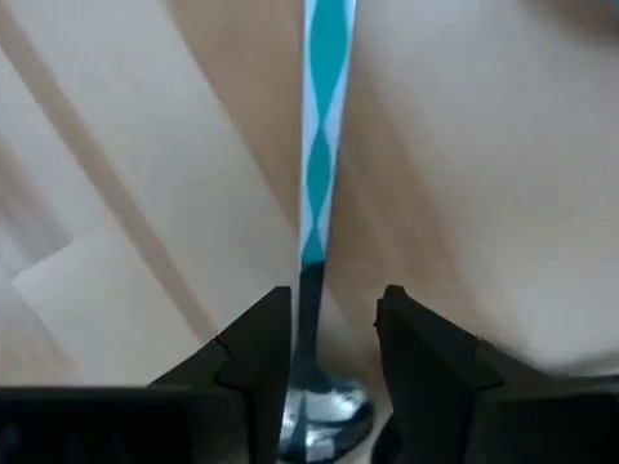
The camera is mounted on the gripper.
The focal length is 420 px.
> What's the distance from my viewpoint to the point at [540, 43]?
0.10 meters.
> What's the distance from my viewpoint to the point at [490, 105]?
0.10 meters.
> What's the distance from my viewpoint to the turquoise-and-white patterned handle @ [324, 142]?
0.10 meters.
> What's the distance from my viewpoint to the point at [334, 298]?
0.12 meters.
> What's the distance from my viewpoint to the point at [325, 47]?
0.10 meters.
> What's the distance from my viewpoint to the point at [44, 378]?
0.13 meters.
